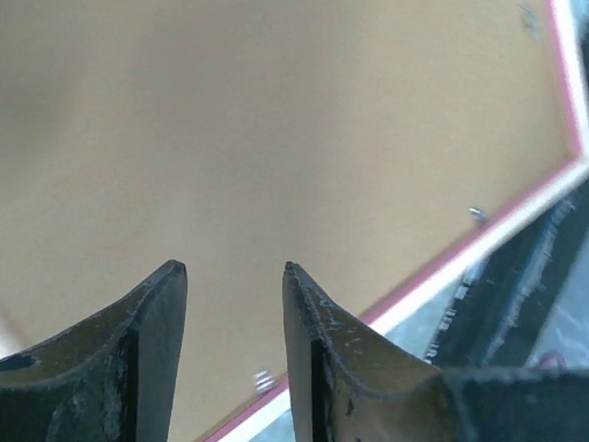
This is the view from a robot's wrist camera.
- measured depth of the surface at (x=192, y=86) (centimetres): 26.5
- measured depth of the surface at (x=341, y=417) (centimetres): 5.9
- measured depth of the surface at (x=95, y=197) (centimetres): 25.7
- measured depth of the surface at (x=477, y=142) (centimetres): 37.2
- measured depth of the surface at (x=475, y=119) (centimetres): 36.7
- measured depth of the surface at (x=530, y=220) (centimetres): 43.1
